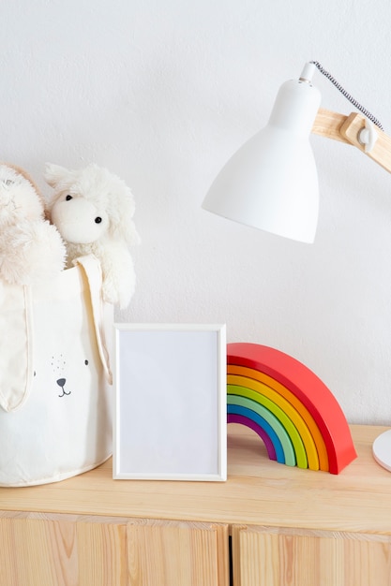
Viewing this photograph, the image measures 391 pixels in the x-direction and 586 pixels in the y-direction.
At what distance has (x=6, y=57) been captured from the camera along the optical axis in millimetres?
1175

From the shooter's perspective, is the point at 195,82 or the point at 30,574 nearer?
the point at 30,574

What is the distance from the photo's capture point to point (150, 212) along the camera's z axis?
46.9 inches

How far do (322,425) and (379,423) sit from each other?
268 mm

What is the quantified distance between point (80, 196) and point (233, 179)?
0.93ft

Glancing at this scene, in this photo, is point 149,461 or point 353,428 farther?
point 353,428

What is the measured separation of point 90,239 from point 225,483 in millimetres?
419

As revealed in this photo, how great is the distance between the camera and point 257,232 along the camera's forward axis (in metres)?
1.17

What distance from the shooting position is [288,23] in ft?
3.59

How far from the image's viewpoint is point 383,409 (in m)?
1.20

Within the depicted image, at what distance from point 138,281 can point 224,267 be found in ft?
0.53

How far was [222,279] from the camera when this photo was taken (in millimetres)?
1197

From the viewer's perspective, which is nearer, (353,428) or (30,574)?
(30,574)

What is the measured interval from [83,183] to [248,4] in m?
0.41

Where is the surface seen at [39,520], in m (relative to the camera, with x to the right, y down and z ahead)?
(-0.21, 0.31, 0.90)

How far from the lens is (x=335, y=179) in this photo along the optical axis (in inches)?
44.6

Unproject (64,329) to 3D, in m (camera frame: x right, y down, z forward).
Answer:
(-0.19, 0.05, 0.96)

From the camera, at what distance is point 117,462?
0.99 metres

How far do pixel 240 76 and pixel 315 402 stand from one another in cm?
55

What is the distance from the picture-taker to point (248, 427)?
115 cm

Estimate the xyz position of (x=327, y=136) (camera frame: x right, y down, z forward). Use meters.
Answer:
(0.19, -0.22, 0.95)
